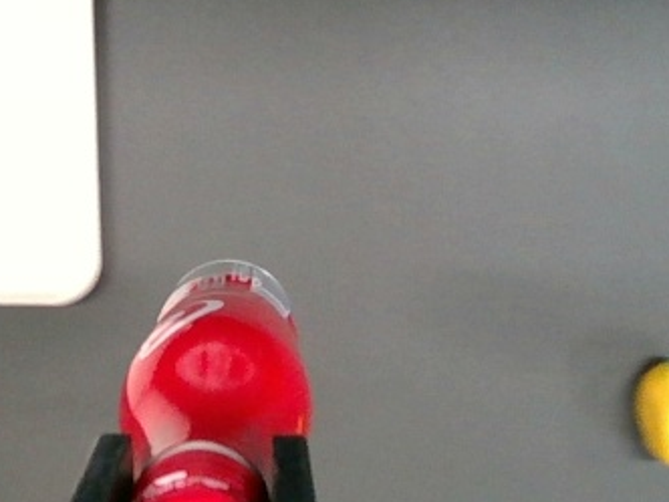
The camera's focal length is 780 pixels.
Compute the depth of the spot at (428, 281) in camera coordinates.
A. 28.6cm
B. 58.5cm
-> B. 58.5cm
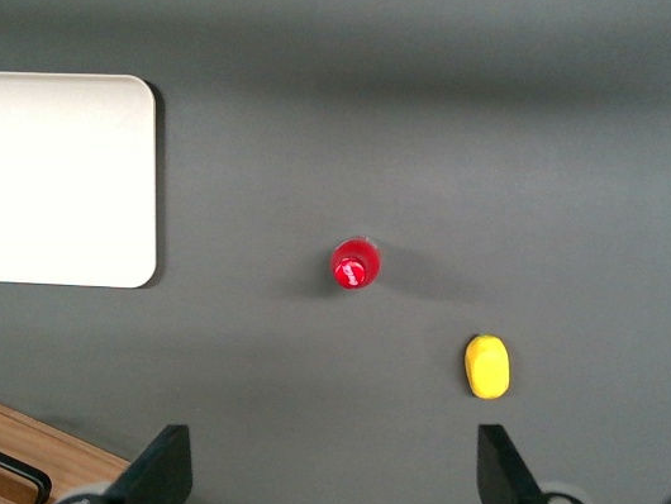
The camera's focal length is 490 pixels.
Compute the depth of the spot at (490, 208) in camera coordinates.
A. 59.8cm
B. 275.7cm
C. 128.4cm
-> A. 59.8cm
